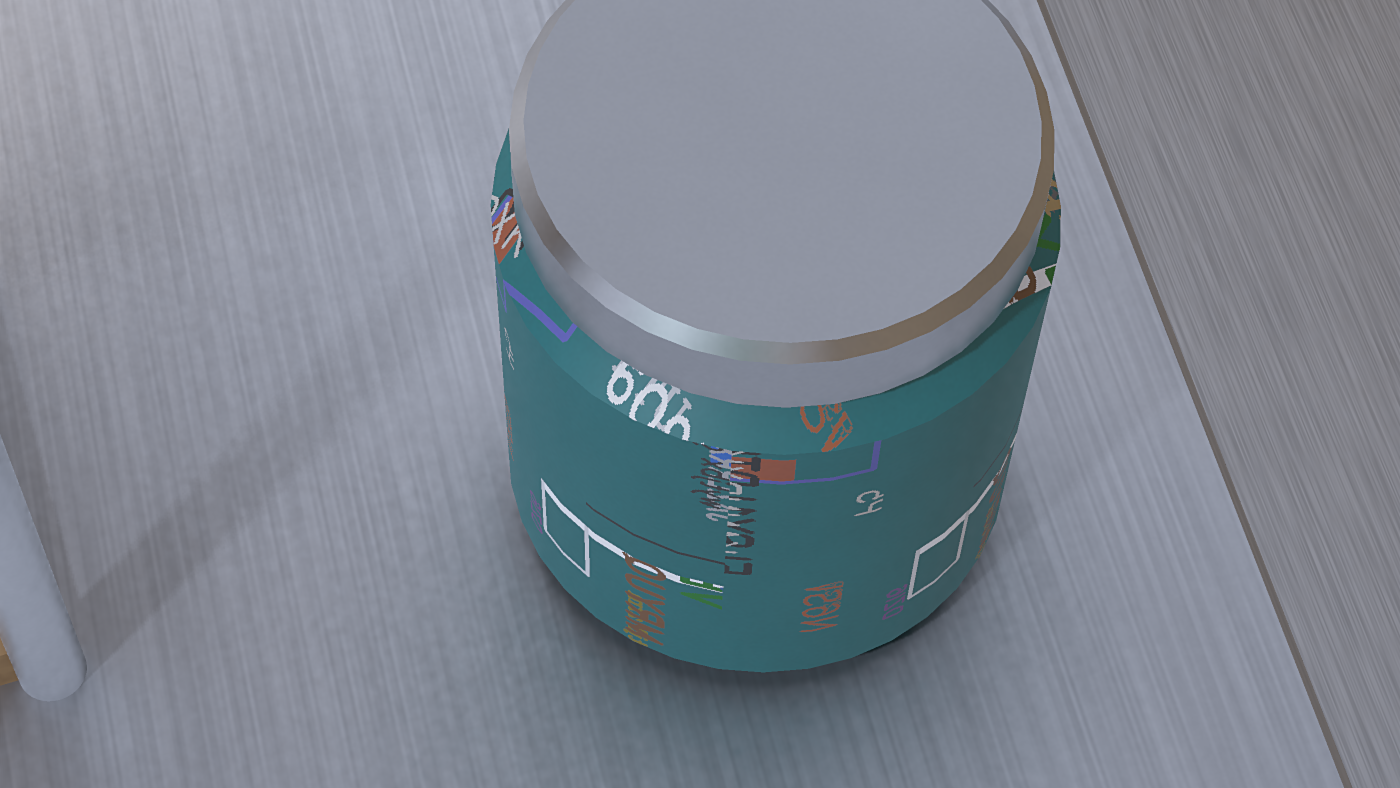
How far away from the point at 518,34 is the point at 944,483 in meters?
0.144

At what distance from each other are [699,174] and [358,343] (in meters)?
0.113

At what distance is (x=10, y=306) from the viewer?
47.9 centimetres

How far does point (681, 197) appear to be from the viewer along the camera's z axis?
1.245ft

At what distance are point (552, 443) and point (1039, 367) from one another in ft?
0.335

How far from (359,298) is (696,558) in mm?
97

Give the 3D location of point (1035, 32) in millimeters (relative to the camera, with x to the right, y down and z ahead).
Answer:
(59, -64, 513)

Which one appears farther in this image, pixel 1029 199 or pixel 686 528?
pixel 686 528

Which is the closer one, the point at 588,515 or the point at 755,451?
the point at 755,451

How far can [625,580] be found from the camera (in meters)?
0.428

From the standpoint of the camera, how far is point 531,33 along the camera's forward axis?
1.673ft

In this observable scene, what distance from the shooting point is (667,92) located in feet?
1.273

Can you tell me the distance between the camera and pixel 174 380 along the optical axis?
1.551 ft

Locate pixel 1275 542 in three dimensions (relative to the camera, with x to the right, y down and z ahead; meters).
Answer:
(0.293, 0.076, 1.472)

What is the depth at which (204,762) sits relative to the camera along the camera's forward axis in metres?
0.439

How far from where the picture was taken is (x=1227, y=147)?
1596mm

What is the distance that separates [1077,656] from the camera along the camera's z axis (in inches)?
17.77

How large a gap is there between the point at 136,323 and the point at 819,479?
14.2cm

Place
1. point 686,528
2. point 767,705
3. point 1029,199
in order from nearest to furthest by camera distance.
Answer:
point 1029,199 < point 686,528 < point 767,705

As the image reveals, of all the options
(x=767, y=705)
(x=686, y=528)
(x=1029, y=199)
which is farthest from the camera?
(x=767, y=705)

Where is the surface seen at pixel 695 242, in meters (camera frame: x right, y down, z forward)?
(-0.001, -0.020, 0.376)

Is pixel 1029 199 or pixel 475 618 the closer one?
pixel 1029 199

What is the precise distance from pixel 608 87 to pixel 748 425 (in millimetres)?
49
